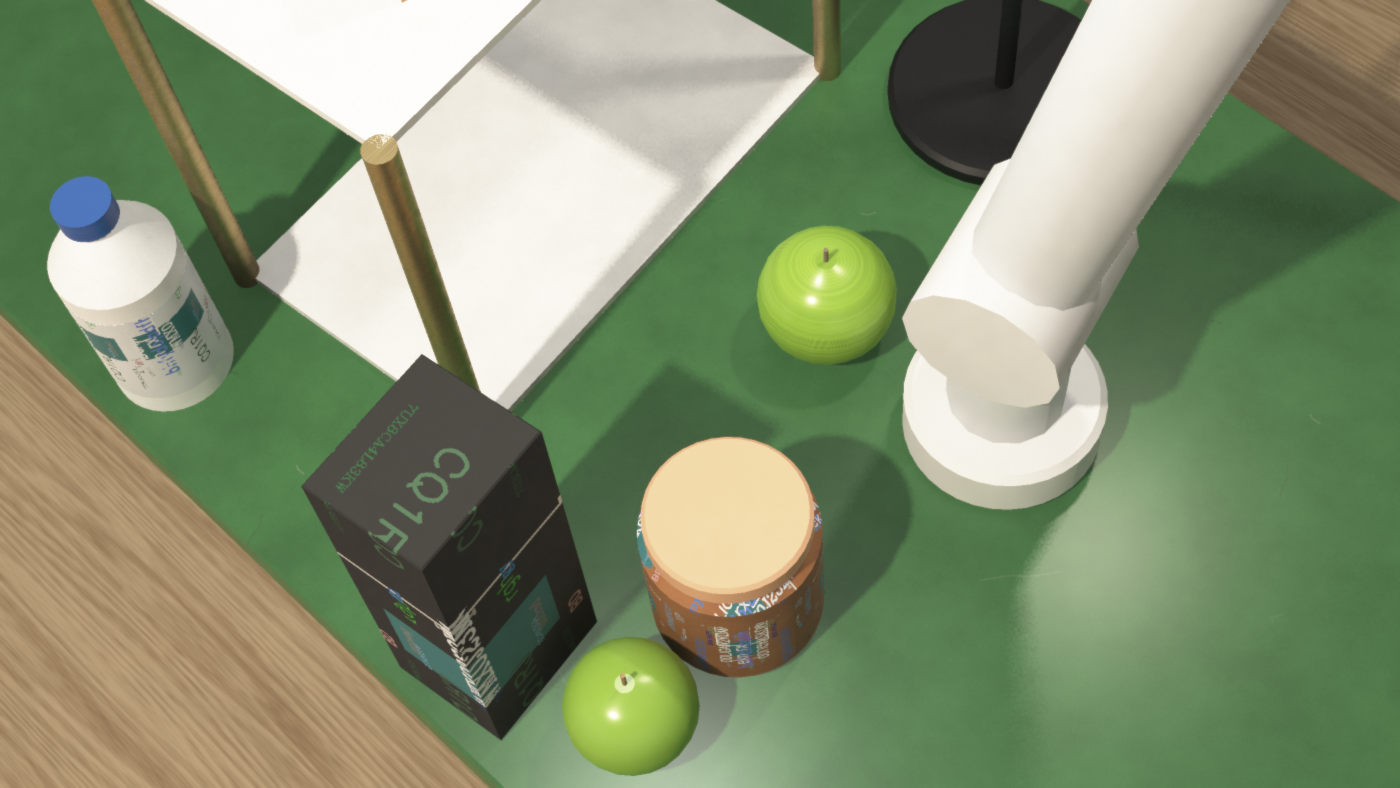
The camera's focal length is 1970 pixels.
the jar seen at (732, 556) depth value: 89 cm
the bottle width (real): 6 cm
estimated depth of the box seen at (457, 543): 80 cm
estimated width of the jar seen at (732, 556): 8 cm
